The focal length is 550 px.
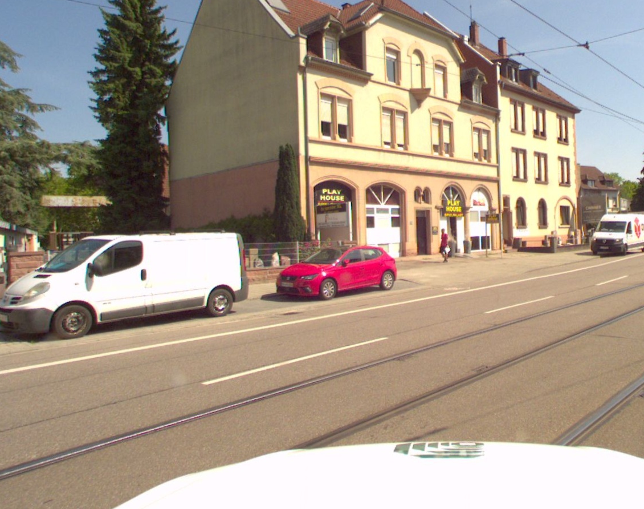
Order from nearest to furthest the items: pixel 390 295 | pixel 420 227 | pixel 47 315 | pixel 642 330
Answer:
pixel 642 330, pixel 47 315, pixel 390 295, pixel 420 227

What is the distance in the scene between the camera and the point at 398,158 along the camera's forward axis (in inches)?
1130

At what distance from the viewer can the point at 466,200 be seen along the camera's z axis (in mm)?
32485

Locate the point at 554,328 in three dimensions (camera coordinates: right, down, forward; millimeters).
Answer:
(3753, 1184, 8408)

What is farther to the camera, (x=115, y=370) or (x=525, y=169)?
(x=525, y=169)

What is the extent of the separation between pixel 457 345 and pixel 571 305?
483cm

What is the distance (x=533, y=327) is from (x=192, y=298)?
7.71 m

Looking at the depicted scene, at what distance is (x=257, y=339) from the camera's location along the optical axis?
32.6 ft

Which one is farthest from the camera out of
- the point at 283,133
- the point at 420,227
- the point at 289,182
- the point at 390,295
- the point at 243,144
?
the point at 420,227

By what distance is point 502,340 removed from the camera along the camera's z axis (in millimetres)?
7746

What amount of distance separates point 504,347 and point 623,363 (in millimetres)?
1822

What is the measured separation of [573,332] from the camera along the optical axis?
8065mm

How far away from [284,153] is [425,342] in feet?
56.8

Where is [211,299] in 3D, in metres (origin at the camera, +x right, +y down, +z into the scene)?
(-2.34, 0.96, 13.19)

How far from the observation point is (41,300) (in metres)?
11.2

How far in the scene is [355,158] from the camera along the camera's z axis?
2684cm

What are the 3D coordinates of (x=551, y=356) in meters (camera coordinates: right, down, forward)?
(2.88, 1.27, 6.54)

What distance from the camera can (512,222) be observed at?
1412 inches

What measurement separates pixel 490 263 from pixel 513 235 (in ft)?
30.0

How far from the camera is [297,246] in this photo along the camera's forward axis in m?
24.0

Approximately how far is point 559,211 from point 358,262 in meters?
29.4

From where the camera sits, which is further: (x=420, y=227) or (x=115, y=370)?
(x=420, y=227)
